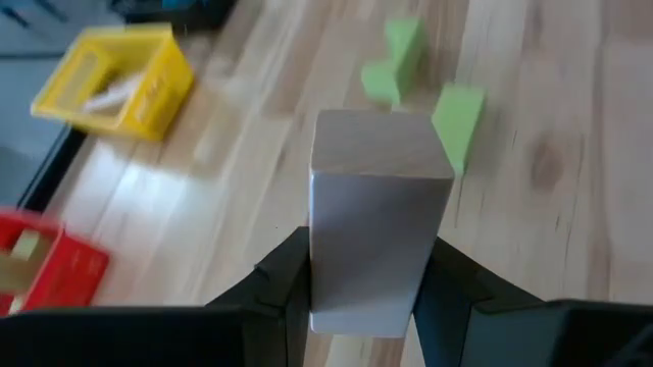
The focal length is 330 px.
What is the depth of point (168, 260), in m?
0.284
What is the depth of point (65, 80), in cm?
37.1
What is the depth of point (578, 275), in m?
0.182
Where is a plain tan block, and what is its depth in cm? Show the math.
Pixel: (377, 229)
Opposite edges: (310, 221), (438, 227)
Span in pixels = sqrt((438 - 310)**2 + (227 - 221)**2) = 128 px
Actual span ~ 2.9 cm
Depth = focal length * actual span / span in pixels = 330 * 2.9 / 128 = 7.5 cm
